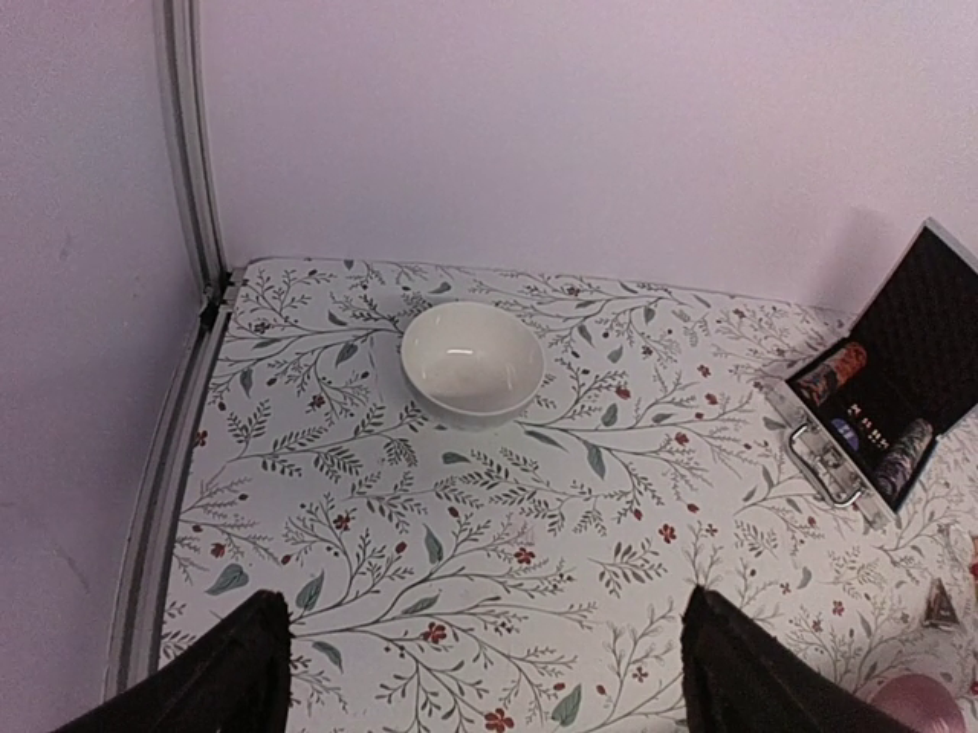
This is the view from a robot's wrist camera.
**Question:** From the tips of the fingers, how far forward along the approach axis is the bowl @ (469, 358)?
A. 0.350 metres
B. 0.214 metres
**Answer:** A

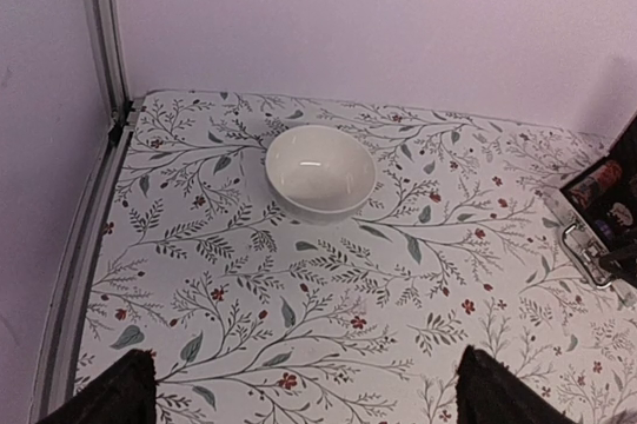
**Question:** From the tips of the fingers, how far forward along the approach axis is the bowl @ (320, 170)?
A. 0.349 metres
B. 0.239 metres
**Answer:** A

